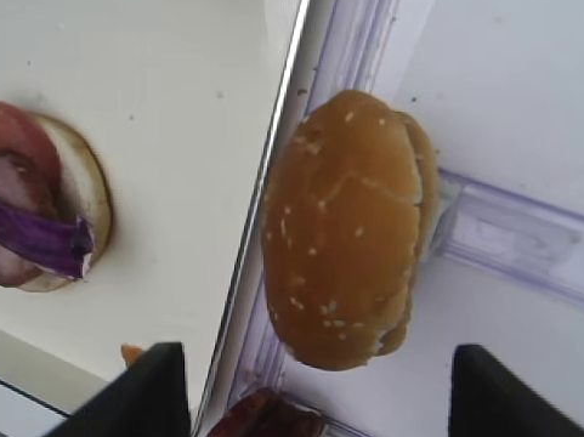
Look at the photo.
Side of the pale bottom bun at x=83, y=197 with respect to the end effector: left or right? left
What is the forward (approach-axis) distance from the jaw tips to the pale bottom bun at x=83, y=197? 166 mm
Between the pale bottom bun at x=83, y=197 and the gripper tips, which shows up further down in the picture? the gripper tips
